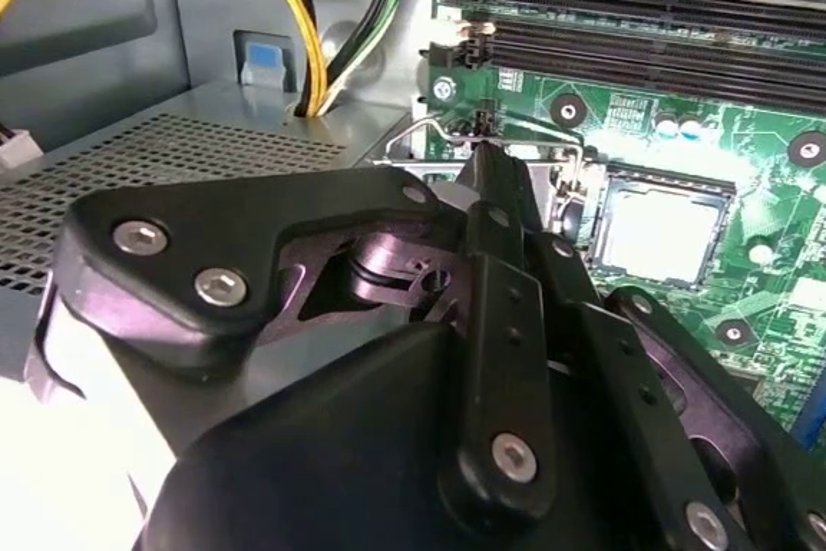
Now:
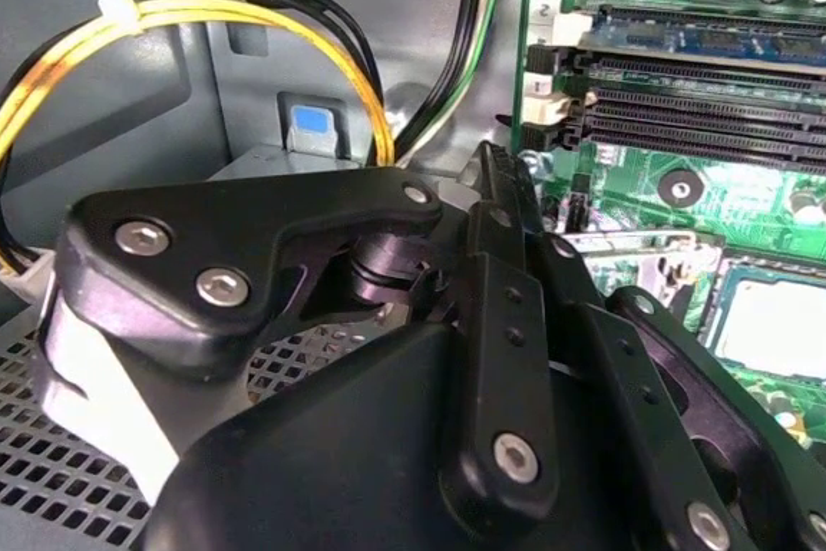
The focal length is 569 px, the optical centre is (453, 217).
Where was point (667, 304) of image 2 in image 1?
[561, 215]
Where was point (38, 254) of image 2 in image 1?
[13, 133]
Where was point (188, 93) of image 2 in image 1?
[154, 27]
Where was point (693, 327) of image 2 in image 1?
[586, 241]
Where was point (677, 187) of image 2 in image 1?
[565, 109]
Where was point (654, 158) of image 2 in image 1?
[546, 83]
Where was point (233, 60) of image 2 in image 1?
out of view
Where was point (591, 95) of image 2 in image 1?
[490, 25]
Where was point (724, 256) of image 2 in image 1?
[607, 171]
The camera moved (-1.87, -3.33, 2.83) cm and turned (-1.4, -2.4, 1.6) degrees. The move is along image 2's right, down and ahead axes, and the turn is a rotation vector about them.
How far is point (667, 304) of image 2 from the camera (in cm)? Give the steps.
In image 1: (561, 215)
Lens distortion: small
Without the rotation = (561, 215) rotated by (1.4, 2.4, -1.6) degrees = (586, 198)
Shift in y = 198 - 304 = -106 px
Pixels from centre = 198 - 217 = -19 px
Depth = (focal length * move down - pixels from centre * move ahead) / shift = (569 * (-3.33) - (-19) * 2.83) / (-106) = (-1894.77 - (-53.77)) / (-106) = -1841 / (-106) = 17.4 cm
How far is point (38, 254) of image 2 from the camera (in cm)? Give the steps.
In image 1: (13, 133)
Lens distortion: small
Without the rotation = (13, 133) rotated by (1.4, 2.4, -1.6) degrees = (46, 133)
Shift in y = 133 - 254 = -121 px
Pixels from centre = 133 - 217 = -84 px
Depth = (focal length * move down - pixels from centre * move ahead) / shift = (569 * (-3.33) - (-84) * 2.83) / (-121) = (-1894.77 - (-237.72)) / (-121) = -1657.05 / (-121) = 13.7 cm
